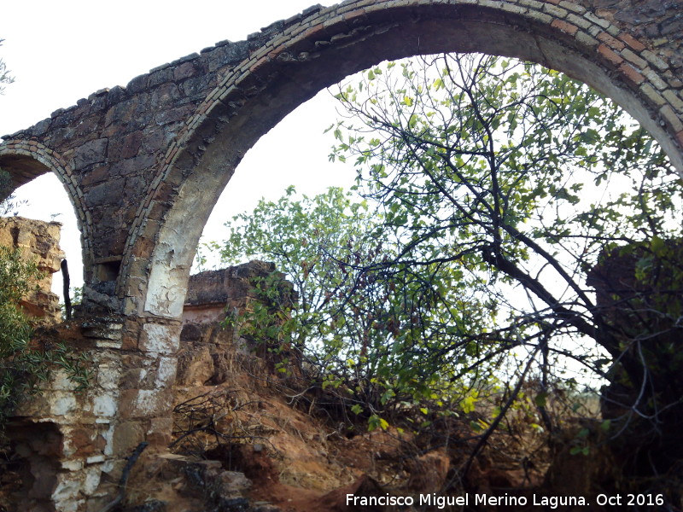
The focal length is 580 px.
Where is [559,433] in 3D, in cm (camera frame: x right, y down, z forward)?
(117, 95, 309)

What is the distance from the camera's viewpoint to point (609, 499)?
290 cm

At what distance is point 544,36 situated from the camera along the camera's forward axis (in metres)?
3.63

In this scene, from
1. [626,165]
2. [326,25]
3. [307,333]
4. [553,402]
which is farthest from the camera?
[307,333]

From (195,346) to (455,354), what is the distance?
4.57 m

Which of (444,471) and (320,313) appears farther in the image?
(320,313)

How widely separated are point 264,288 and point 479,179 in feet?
15.3

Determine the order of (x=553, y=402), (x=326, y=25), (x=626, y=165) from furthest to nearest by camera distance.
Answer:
(x=326, y=25), (x=626, y=165), (x=553, y=402)

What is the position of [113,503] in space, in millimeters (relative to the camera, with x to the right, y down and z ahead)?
(-1721, 1876, 4363)

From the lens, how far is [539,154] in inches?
156

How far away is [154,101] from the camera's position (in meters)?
5.32

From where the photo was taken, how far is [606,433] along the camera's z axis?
2.87 metres

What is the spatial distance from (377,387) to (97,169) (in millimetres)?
3559

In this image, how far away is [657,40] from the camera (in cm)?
326

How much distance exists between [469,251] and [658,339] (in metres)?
1.15

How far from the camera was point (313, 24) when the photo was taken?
4555 mm

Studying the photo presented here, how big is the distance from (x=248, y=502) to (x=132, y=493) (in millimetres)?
1047

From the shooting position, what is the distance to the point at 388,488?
377 cm

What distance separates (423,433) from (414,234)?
1.46 m

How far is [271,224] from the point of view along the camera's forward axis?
37.2 ft

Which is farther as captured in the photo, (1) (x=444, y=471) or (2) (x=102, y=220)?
(2) (x=102, y=220)

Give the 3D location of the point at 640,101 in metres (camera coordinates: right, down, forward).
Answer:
(1.68, -0.87, 3.24)
